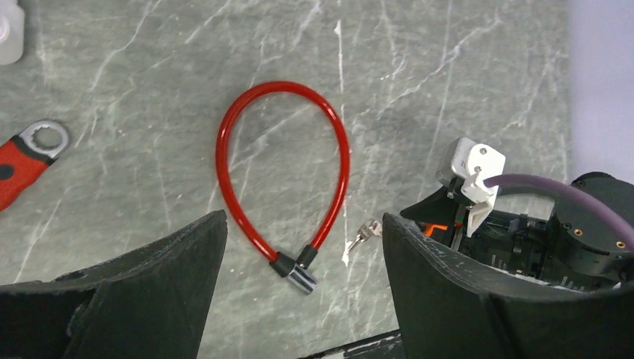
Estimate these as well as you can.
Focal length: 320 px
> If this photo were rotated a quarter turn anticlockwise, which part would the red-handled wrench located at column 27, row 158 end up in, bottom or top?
bottom
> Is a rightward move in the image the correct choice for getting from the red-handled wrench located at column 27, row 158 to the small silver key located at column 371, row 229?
yes
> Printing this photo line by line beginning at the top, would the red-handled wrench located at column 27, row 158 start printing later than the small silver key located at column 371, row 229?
no
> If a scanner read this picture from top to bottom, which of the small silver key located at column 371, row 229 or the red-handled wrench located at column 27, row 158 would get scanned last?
the small silver key
